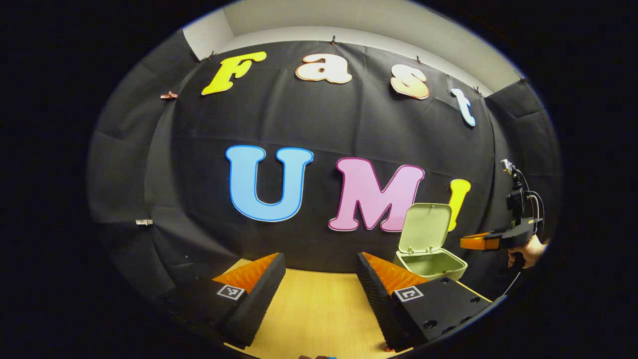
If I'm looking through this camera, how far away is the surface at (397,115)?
20.8 inches

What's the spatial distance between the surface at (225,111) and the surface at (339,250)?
31.7 inches

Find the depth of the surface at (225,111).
20.3 inches

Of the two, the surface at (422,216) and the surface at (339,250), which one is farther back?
the surface at (339,250)

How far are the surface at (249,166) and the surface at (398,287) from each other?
22.3 inches

